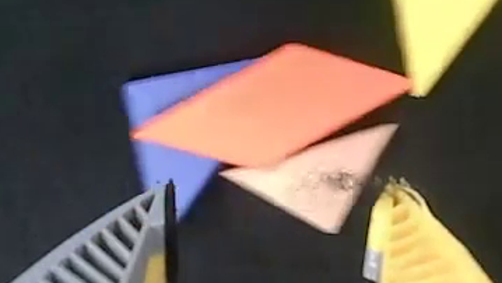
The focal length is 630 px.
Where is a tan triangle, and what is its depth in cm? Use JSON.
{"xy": [316, 181], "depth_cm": 17.3}
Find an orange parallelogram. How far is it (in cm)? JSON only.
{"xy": [274, 102], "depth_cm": 16.6}
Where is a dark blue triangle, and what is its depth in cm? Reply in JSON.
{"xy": [147, 101], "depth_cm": 17.7}
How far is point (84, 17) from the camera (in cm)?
18.7
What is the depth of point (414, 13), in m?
0.168
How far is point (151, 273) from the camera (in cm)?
11.3
